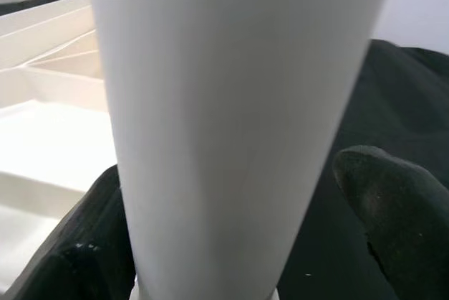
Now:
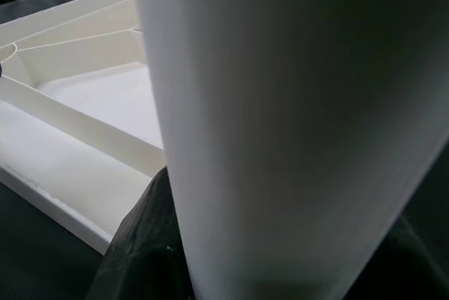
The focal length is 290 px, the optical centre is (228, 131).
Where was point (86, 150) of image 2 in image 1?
out of view
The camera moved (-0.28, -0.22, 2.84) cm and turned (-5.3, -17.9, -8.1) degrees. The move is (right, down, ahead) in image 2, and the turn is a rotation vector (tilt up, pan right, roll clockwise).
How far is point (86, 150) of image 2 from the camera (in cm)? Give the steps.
Same point in image 1: out of view, so can't triangulate
Estimated depth ~ 18.8 cm
